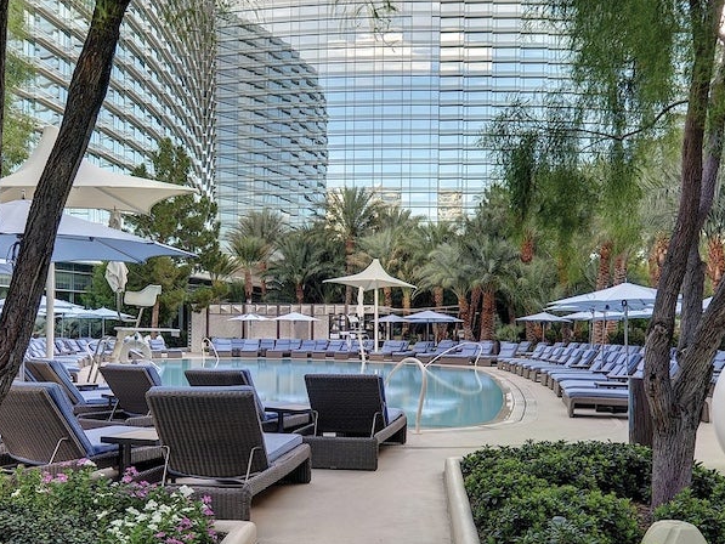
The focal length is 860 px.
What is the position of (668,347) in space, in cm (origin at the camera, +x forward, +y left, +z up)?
(524, -178, -45)

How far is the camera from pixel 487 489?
5704mm

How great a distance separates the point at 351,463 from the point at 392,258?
130ft

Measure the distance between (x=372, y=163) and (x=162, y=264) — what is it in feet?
122

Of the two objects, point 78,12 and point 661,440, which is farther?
point 661,440

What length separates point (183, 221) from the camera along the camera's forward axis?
135ft

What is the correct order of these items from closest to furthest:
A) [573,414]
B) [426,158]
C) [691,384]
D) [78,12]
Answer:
[78,12], [691,384], [573,414], [426,158]

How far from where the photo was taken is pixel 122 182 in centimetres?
896

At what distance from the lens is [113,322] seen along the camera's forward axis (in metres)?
51.8

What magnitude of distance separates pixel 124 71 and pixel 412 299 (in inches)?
1023

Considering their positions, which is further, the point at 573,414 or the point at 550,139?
the point at 573,414

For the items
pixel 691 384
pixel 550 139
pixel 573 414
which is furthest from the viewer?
pixel 573 414

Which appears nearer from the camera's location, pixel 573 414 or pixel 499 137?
pixel 499 137

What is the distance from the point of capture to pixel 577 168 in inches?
246

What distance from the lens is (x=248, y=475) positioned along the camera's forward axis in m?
6.02

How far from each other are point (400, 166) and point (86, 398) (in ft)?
211

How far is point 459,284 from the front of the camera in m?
41.9

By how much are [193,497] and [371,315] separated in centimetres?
4526

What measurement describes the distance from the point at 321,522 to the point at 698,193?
3222 millimetres

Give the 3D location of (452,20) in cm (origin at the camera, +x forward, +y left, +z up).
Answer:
(7231, -716, 2057)

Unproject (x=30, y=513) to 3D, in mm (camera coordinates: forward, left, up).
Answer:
(4711, 1905, -1388)

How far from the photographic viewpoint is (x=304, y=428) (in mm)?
8937

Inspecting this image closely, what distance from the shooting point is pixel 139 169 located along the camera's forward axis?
47309mm
